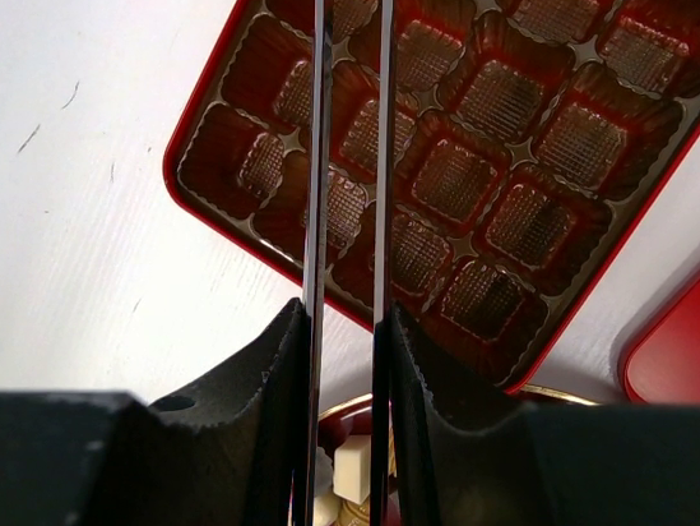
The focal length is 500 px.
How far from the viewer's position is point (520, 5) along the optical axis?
0.225 meters

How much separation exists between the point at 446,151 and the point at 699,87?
4.06 inches

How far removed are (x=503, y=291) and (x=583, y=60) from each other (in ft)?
0.354

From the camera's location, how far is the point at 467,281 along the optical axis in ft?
0.803

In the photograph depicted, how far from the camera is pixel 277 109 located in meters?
0.259

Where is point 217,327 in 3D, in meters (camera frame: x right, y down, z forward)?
(-0.076, 0.037, 0.289)

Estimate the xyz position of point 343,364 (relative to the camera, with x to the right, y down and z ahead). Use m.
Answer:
(-0.003, 0.055, 0.271)

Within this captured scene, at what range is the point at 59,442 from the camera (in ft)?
0.106

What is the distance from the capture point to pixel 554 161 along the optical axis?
0.230m

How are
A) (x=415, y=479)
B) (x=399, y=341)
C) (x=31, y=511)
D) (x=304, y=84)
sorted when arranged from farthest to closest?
(x=304, y=84) > (x=399, y=341) > (x=415, y=479) > (x=31, y=511)

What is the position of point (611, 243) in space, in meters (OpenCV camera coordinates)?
(0.097, -0.007, 0.184)

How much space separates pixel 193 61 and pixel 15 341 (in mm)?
217

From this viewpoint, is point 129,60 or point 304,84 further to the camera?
point 129,60

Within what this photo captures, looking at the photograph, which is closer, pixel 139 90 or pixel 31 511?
pixel 31 511

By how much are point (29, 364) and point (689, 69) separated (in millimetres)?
403

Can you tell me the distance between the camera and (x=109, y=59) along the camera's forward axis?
29.2 cm

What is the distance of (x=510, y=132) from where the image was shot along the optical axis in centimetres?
23.3

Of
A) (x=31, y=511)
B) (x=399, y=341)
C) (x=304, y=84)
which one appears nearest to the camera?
(x=31, y=511)

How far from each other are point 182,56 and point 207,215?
0.377 feet

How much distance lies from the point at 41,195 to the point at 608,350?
33.8cm

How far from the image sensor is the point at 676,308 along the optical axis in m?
0.221

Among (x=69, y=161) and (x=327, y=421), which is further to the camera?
(x=69, y=161)

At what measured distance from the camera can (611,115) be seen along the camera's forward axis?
22.0cm
